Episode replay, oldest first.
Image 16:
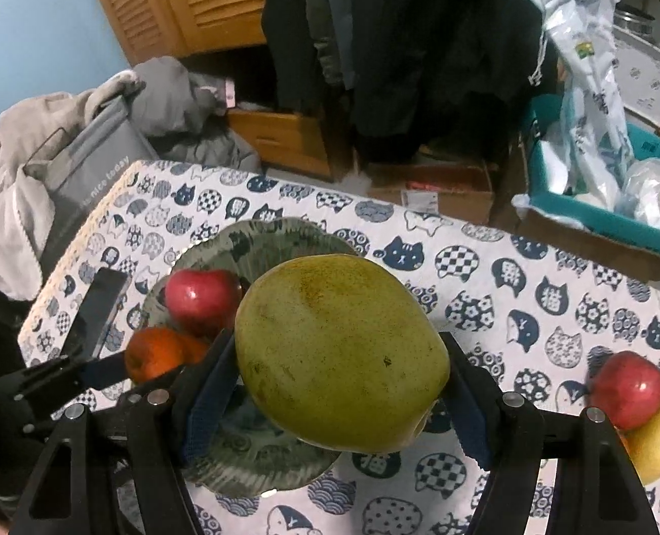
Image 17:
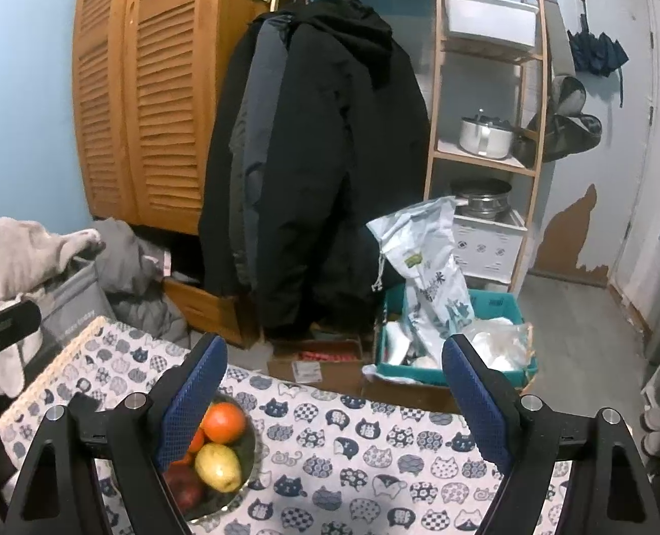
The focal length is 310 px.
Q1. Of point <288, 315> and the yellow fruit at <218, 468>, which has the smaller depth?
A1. The yellow fruit at <218, 468>

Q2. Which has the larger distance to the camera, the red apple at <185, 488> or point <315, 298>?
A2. Point <315, 298>

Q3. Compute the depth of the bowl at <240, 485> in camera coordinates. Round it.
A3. 33 centimetres

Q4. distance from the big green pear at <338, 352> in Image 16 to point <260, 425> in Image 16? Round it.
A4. 21 centimetres

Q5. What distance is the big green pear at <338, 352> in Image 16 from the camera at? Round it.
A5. 8 centimetres

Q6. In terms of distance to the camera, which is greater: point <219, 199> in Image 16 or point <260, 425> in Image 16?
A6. Point <219, 199> in Image 16

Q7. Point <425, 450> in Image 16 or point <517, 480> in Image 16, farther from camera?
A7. Point <425, 450> in Image 16

